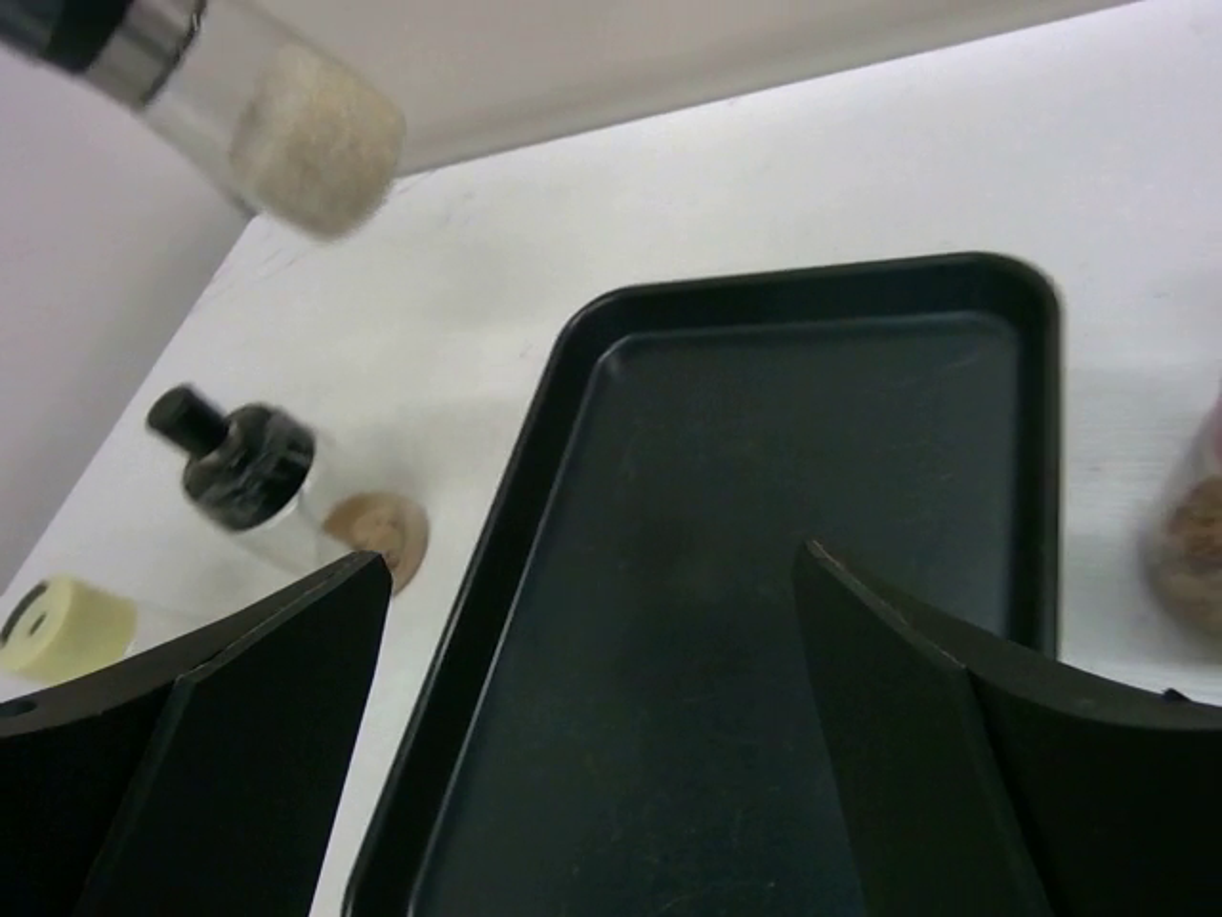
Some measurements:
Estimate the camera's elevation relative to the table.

28.5 centimeters

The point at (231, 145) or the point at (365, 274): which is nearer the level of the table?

the point at (365, 274)

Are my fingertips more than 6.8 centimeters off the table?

yes

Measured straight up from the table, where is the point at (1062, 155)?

0.0 centimeters

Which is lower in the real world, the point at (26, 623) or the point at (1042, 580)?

the point at (1042, 580)

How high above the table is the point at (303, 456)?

9.2 centimeters

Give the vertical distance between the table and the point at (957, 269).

2.1 centimeters

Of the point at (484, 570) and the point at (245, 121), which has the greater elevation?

the point at (245, 121)

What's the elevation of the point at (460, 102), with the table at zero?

3.2 centimeters

